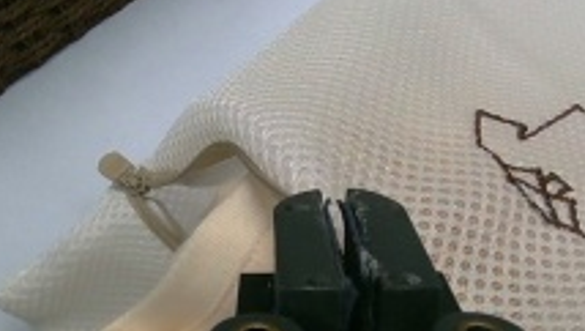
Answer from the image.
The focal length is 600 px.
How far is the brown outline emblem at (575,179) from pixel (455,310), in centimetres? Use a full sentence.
The brown outline emblem at (575,179) and pixel (455,310) sit about 17.9cm from each other.
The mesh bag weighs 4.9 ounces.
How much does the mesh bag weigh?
The mesh bag weighs 4.9 ounces.
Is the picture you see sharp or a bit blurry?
A bit blurry
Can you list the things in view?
Mesh bag, zipper, stitched emblem, gripper jaws, white surface, brown woven item
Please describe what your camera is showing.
Your dark gripper jaws are over a cream mesh bag with a zipper and a brown stitched design, lying on a pale surface with a brown woven object in the corner.
